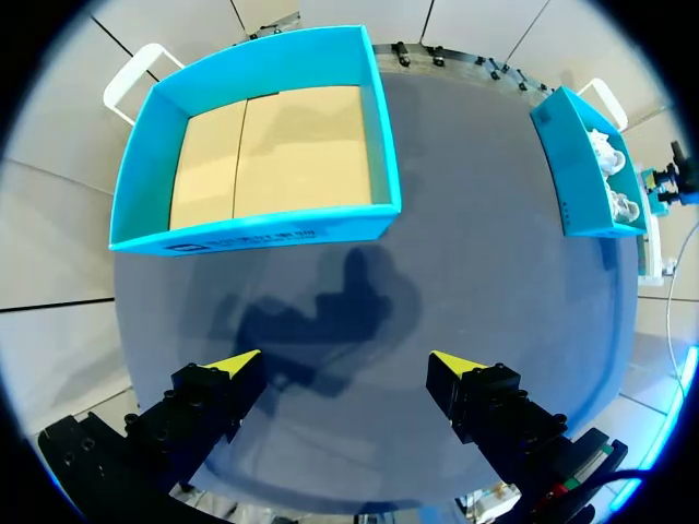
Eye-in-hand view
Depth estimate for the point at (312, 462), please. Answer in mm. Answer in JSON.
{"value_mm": 317}

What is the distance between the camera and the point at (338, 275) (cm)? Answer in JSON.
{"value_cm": 32.2}

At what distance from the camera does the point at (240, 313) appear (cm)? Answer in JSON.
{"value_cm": 32.3}

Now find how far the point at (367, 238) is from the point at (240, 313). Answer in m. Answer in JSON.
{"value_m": 0.220}

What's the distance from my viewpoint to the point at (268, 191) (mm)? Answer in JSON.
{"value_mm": 322}

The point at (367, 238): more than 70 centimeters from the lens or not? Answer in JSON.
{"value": false}

